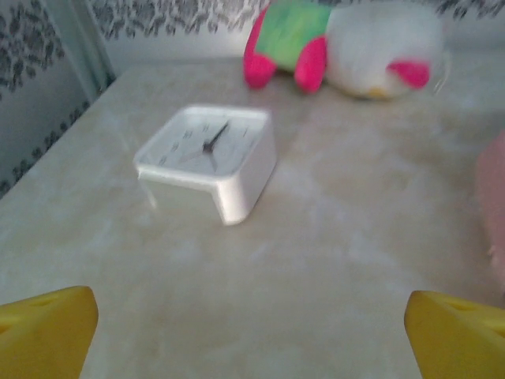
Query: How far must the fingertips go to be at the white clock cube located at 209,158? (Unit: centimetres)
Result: 14.3
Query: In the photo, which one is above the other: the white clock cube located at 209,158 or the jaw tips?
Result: the white clock cube located at 209,158
